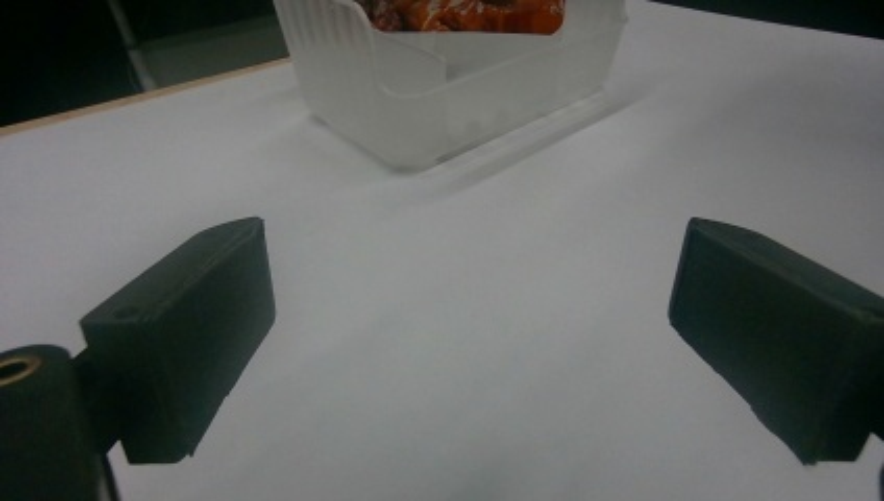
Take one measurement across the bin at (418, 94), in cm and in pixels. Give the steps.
Real span ≈ 23.0 cm
Opposite edges: (299, 84), (601, 84)
Span in pixels = 601 − 299 = 302 px
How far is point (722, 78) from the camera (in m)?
0.399
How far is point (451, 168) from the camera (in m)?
0.282
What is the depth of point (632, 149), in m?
0.301
